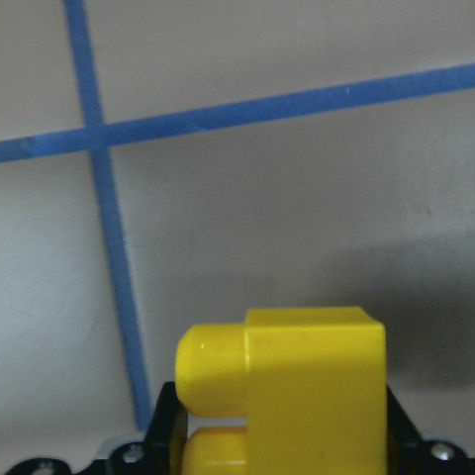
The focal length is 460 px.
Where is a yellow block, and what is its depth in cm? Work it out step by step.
Pixel: (302, 371)
Edges: (178, 391), (385, 391)
Size in the image = 385 - 178 = 207 px
Actual size ≈ 5.9 cm
Depth = focal length · actual size / size in the image = 460 · 5.9 / 207 = 13.1 cm
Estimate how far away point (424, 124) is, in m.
0.199
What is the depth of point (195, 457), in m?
0.133
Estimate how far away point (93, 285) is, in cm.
22.1
